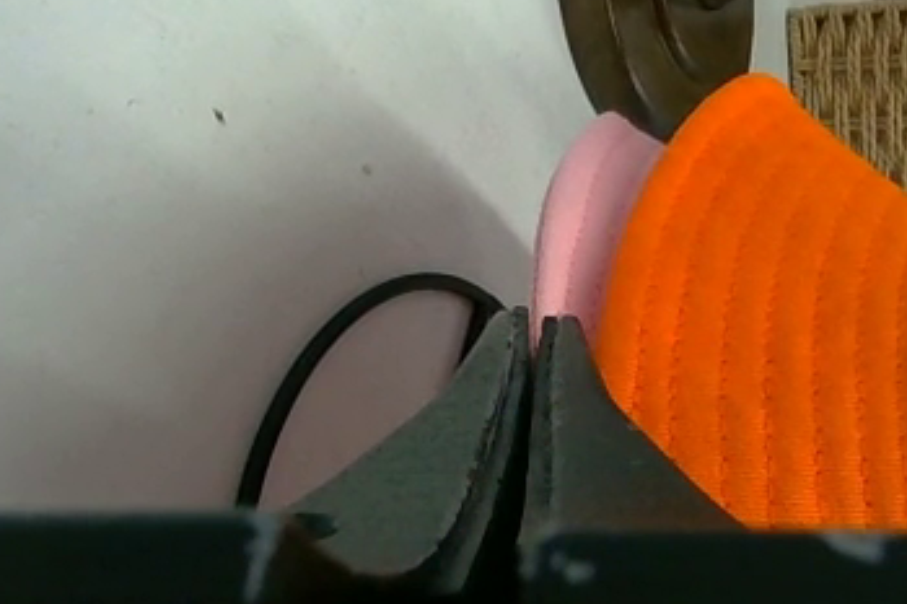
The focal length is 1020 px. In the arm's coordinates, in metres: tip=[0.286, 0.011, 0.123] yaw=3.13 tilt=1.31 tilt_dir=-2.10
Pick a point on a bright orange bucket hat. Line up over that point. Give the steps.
Bright orange bucket hat: pixel (848, 359)
Spot straight below the gripper: (78, 326)
Offset right in the picture ≈ 0.040 m
Offset up in the picture ≈ -0.004 m
Picture right, in the arm's axes = (cos(yaw), sin(yaw)) = (cos(3.13), sin(3.13)) = (-1.000, 0.012)
Picture up, in the arm's axes = (-sin(yaw), cos(yaw)) = (-0.012, -1.000)
Move = offset right * picture right + offset up * picture up = 0.040 * (-1.000, 0.012) + (-0.004) * (-0.012, -1.000) = (-0.040, 0.004) m
New position = tip + move = (0.286, 0.011) + (-0.040, 0.004) = (0.246, 0.015) m
Length of the move = sqrt((-0.040)^2 + 0.004^2) = 0.040 m
Lined up already (within 0.02 m)? 0.040 >= 0.02, so no
